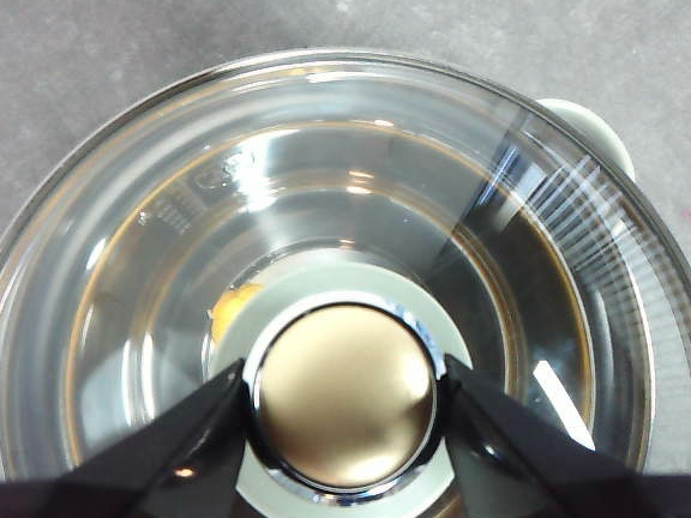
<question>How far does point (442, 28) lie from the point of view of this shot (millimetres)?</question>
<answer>377 mm</answer>
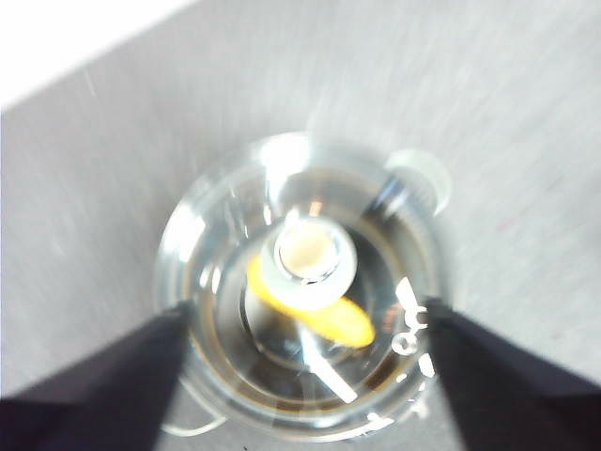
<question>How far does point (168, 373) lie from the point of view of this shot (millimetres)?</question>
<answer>108 mm</answer>
